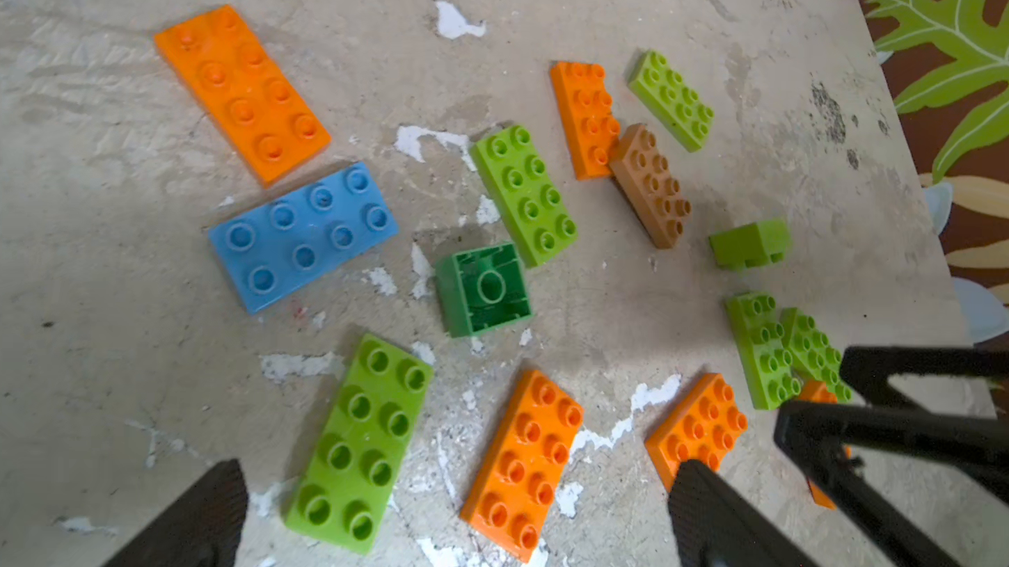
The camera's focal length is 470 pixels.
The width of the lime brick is 0.032 meters.
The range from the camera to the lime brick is 0.166 meters.
